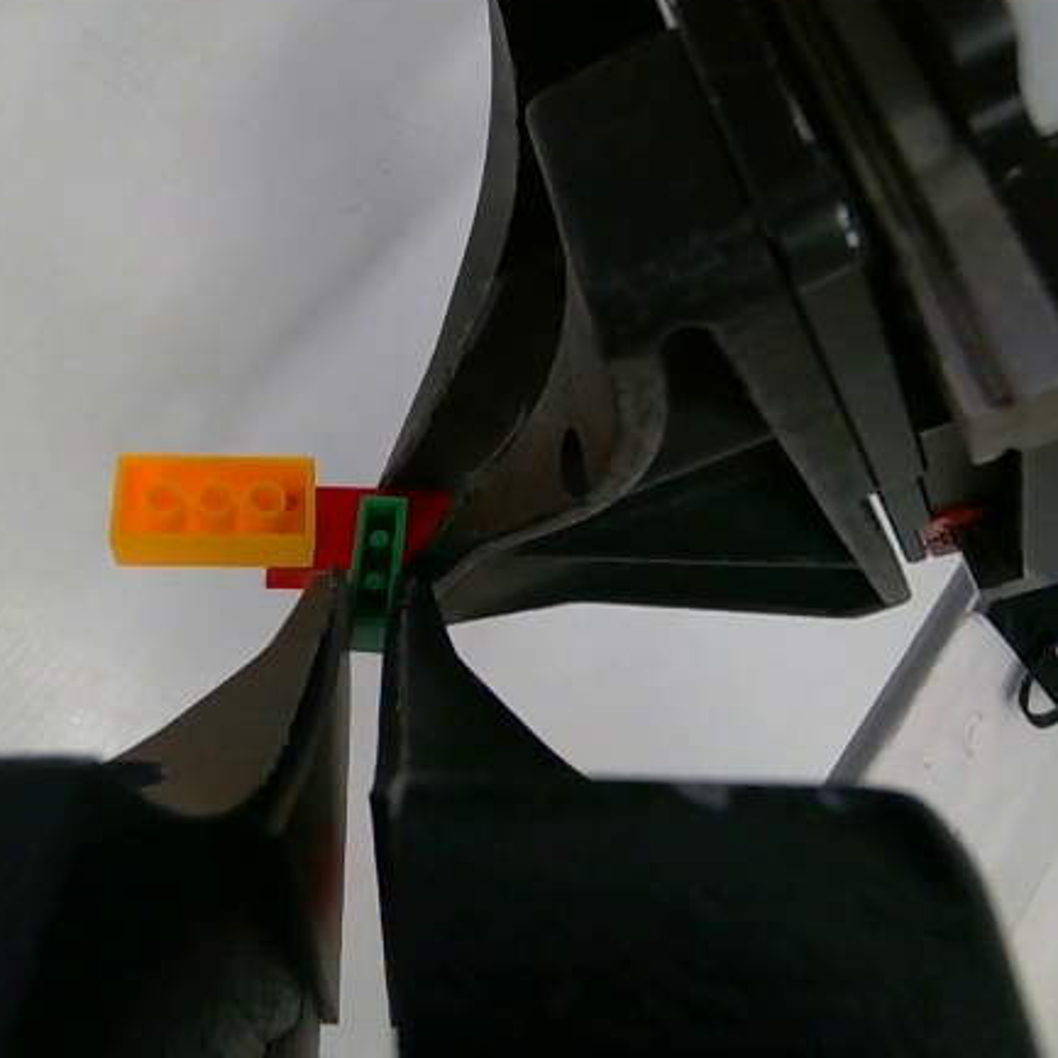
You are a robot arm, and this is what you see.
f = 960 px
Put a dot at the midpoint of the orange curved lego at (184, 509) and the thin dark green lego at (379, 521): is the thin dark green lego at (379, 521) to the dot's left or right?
right
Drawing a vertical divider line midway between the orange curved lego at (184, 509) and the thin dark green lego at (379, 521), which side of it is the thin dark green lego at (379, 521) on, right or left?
right
